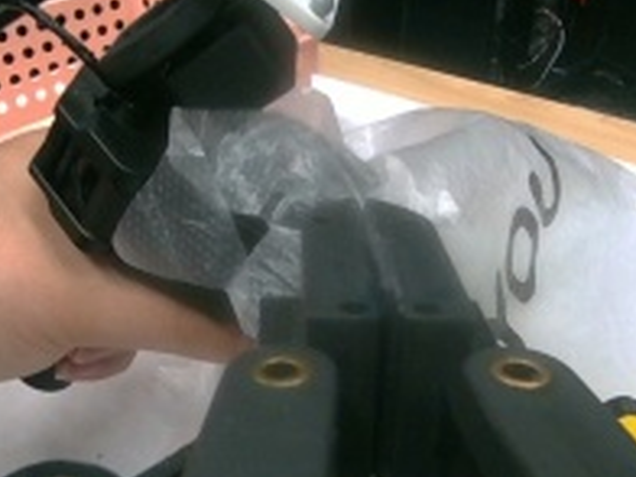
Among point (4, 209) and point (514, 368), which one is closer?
point (514, 368)

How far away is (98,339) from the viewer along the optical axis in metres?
0.19

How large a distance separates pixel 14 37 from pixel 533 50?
159.8cm

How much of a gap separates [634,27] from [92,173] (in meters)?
1.89

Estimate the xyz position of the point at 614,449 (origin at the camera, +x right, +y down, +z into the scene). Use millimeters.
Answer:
(26, 18, 61)

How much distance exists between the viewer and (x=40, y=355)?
19.5 cm

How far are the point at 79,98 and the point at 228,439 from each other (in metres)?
0.13

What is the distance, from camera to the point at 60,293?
17.9 cm

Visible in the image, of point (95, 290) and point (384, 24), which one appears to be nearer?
point (95, 290)

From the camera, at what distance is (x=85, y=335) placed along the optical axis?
189 mm

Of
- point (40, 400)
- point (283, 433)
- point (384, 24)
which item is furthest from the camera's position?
point (384, 24)

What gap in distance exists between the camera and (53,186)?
0.566ft

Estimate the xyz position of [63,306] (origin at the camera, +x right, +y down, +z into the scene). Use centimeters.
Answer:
(-6.6, 1.8, 18.1)

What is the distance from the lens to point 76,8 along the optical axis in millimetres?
506

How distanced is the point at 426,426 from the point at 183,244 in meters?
0.10

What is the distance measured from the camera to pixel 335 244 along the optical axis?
10.0cm

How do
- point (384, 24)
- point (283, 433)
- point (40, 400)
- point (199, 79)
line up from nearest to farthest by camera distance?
point (283, 433) < point (199, 79) < point (40, 400) < point (384, 24)

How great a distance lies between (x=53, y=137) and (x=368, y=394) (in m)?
0.12

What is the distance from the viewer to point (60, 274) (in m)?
0.18

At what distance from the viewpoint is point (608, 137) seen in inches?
19.00

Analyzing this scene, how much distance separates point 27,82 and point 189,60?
37.9 centimetres

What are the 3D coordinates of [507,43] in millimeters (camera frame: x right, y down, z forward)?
(486, -500, 1820)

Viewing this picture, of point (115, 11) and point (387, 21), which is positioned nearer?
point (115, 11)
